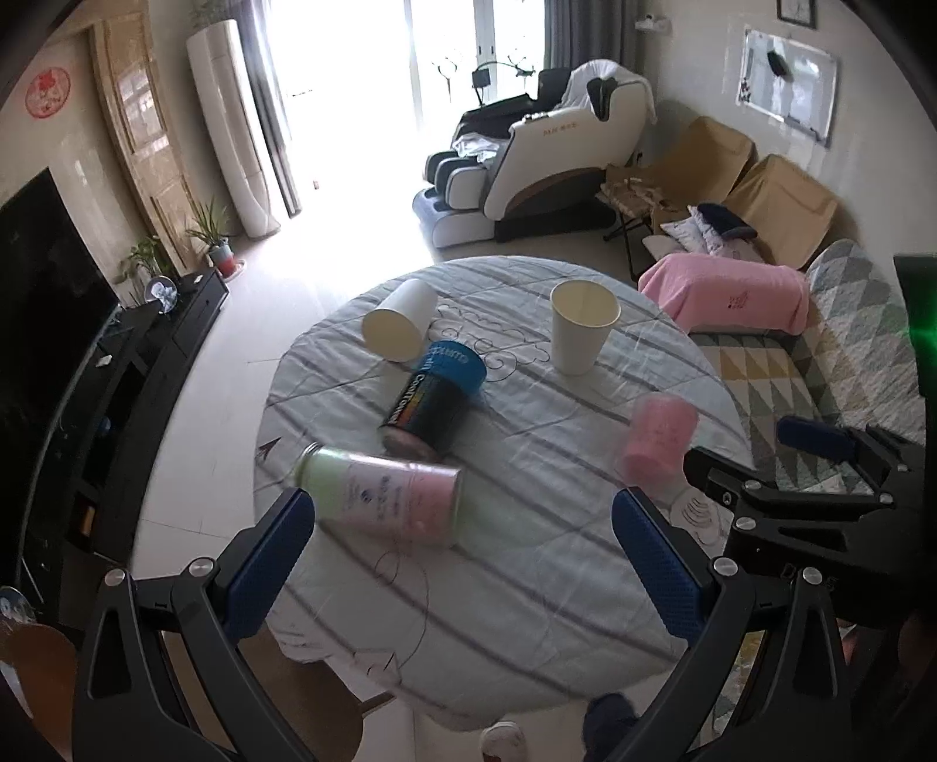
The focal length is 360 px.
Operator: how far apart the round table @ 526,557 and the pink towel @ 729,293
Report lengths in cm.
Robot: 91.3
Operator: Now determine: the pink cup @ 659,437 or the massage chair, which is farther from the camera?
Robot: massage chair
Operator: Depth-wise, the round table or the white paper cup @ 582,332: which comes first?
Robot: round table
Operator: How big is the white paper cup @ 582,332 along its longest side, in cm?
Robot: 10.1
